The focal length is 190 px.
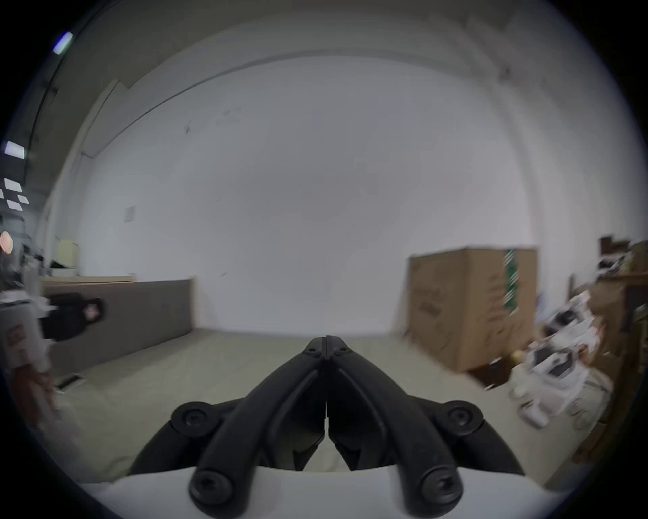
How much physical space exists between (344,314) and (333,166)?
0.997 meters

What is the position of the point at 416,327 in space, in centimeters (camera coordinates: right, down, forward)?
(54.8, 39.7, 100.1)

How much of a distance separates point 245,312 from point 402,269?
1087 mm

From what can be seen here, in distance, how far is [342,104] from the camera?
1.222 metres

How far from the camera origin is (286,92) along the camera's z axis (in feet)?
4.146

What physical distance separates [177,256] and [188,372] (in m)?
1.054

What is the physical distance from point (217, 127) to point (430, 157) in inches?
71.83

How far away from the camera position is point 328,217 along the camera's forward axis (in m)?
1.214

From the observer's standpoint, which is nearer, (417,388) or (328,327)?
(417,388)

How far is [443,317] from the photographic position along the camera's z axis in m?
0.722

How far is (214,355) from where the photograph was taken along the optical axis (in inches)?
30.57

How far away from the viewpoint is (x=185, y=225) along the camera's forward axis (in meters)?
1.271

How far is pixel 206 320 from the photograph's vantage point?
1.215 meters

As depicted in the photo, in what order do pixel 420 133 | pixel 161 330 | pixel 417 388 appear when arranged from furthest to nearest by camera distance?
pixel 420 133, pixel 161 330, pixel 417 388

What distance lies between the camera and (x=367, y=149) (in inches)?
47.47

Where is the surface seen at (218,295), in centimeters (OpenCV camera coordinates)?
(-75.0, 25.2, 122.5)

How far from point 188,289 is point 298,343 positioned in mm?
856

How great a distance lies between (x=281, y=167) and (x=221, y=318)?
1.161m

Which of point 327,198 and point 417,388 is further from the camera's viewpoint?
point 327,198

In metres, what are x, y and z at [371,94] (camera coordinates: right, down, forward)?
(0.405, -1.405, 1.204)

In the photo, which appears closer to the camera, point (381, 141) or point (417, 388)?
point (417, 388)

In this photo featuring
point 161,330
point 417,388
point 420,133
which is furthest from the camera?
point 420,133

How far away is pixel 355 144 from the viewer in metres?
1.212
